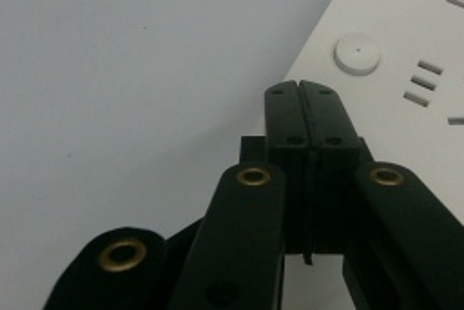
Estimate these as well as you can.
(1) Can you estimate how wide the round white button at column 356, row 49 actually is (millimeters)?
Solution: About 15 millimeters
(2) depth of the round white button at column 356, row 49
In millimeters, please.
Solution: About 129 millimeters
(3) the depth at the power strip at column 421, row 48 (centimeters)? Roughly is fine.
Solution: About 13 centimeters
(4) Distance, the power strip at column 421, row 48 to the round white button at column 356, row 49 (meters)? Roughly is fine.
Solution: About 0.02 meters
